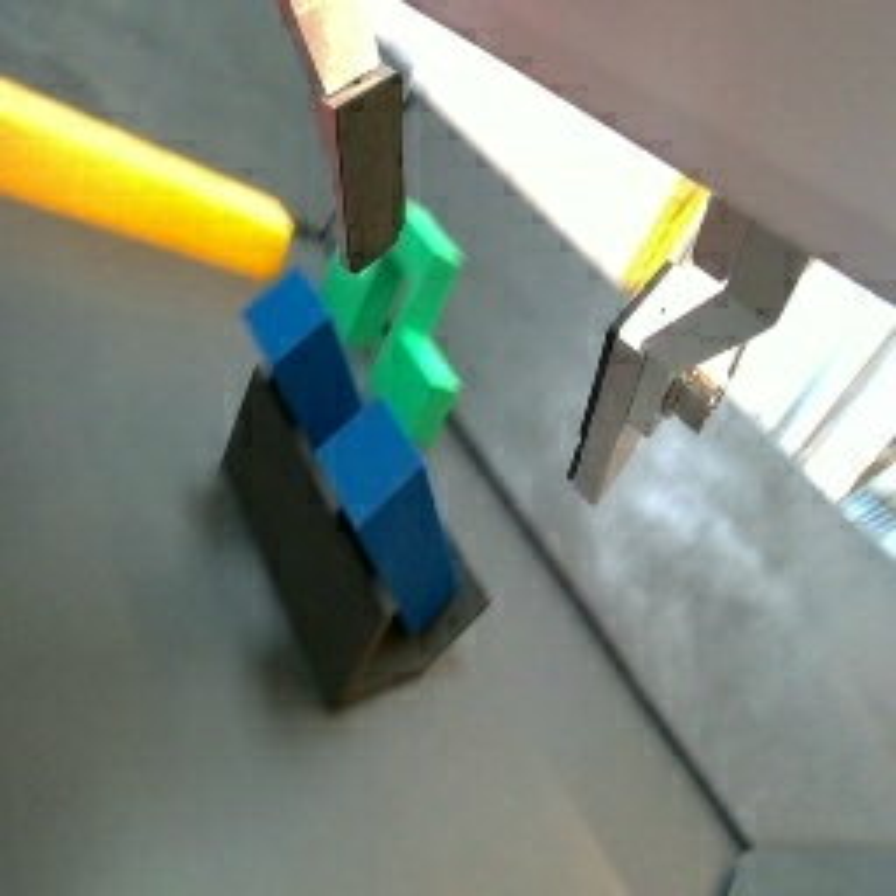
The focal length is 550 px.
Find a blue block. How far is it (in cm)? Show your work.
Pixel: (292, 323)
Edge pixels: (274, 373), (338, 344)
Size in the image = √((338 − 274)² + (373 − 344)²) = 70 px
True size ≈ 2.9 cm
Depth = focal length × true size / size in the image = 550 × 2.9 / 70 = 22.8 cm
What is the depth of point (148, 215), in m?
0.374
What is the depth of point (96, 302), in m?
0.307
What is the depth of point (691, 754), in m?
0.355
